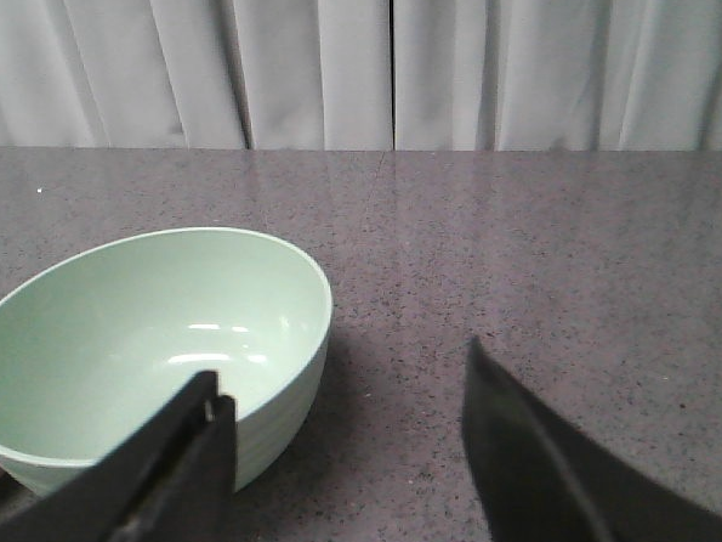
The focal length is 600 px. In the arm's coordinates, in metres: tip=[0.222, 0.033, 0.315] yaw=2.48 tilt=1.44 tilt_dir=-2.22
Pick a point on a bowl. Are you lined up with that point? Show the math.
Bowl: pixel (74, 361)
Where the gripper would land if lowered vertically: below the image
Gap right in the image: about -0.187 m
Gap up in the image: about 0.216 m
Image right, in the arm's axes = (cos(yaw), sin(yaw)) = (cos(2.48), sin(2.48)) = (-0.789, 0.614)
Image up, in the arm's axes = (-sin(yaw), cos(yaw)) = (-0.614, -0.789)
Move = gap right * image right + gap up * image up = -0.187 * (-0.789, 0.614) + 0.216 * (-0.614, -0.789) = (0.015, -0.285) m
Target = tip + move = (0.222, 0.033) + (0.015, -0.285) = (0.237, -0.252) m
Distance to move = sqrt(0.015^2 + (-0.285)^2) = 0.285 m
Lined up (within 0.02 m)? 0.285 >= 0.02, so no
